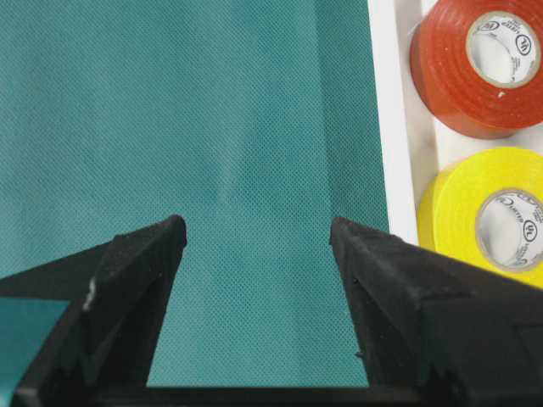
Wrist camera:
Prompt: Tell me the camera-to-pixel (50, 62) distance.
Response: 23.4 cm

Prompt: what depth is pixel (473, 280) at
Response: 9.8 cm

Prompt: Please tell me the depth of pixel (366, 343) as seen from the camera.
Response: 12.7 cm

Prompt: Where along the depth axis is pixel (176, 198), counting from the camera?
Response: 23.6 cm

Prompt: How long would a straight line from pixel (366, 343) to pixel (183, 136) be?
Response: 14.2 cm

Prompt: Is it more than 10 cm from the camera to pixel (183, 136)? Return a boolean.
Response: true

